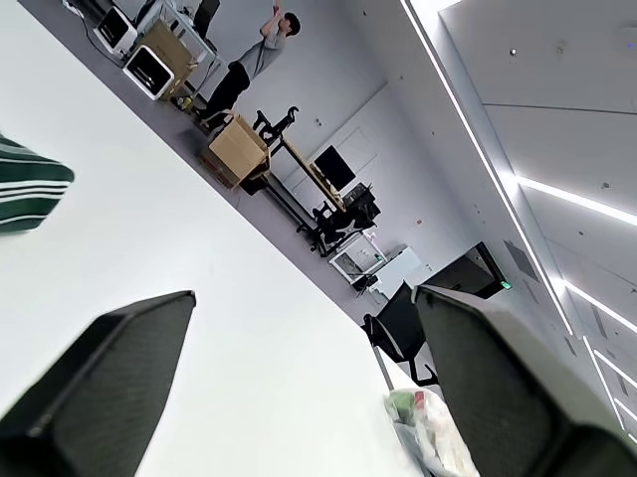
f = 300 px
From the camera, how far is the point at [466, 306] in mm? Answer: about 72 millimetres
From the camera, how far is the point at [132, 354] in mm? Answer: about 66 millimetres
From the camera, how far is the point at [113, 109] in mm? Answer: about 430 millimetres
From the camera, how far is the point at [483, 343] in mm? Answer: about 65 millimetres
